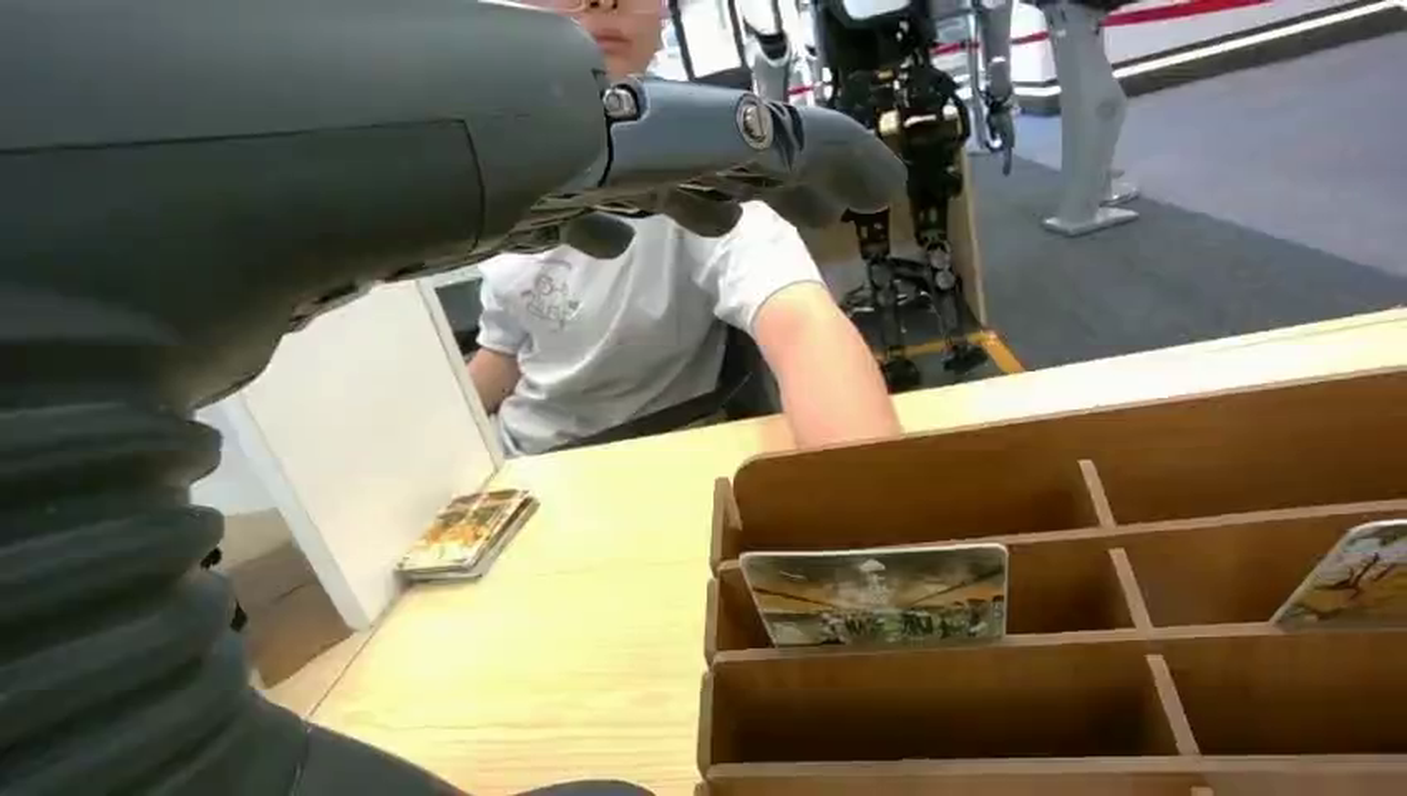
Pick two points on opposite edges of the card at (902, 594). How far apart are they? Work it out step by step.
True size ≈ 5.0 cm
Edges: (755, 601), (1005, 590)
Apparent size = √((1005 - 755)² + (601 - 590)²) = 250 px
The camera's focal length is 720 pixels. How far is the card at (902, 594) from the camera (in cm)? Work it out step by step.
Distance from the camera = focal length × true size / apparent size = 720 × 5.0 / 250 = 14.4 cm
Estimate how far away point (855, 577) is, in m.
0.14
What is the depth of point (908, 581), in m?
0.14
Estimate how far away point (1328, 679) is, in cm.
14.2
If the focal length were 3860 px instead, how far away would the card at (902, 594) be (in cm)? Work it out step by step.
Distance from the camera = focal length × true size / apparent size = 3860 × 5.0 / 250 = 77.2 cm
